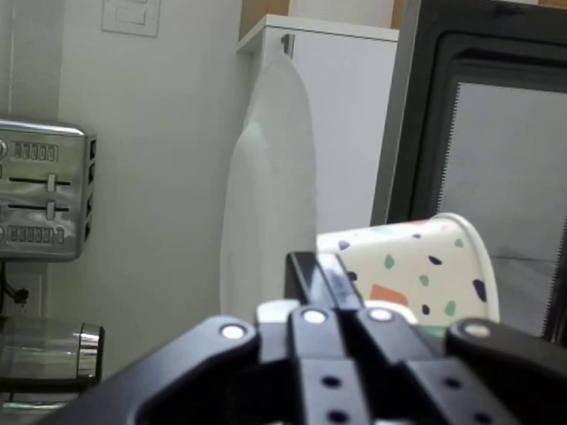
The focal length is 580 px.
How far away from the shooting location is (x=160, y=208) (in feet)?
4.272

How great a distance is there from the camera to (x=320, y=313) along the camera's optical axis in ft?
0.423

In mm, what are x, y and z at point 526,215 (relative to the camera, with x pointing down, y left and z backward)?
(4, -240, -623)

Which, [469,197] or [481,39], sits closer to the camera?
[481,39]

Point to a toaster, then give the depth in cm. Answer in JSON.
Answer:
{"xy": [30, 187], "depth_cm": 95.1}

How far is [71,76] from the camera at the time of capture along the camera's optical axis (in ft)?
4.008

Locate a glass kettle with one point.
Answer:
(31, 358)

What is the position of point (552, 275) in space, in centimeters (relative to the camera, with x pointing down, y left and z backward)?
(6.5, -27.2, -64.1)

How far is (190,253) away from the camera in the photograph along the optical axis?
4.372 feet

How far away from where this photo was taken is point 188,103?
1294mm

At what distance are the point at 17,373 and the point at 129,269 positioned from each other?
370 mm

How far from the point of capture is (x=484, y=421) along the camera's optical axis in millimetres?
91

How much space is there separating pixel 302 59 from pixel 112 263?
2.078ft

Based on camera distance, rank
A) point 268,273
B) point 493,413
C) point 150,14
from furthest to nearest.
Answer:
point 150,14 → point 268,273 → point 493,413

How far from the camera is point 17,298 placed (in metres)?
1.209

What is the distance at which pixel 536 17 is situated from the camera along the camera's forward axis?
565mm

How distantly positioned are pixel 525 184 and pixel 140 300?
932 mm

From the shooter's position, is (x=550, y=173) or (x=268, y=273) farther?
(x=550, y=173)
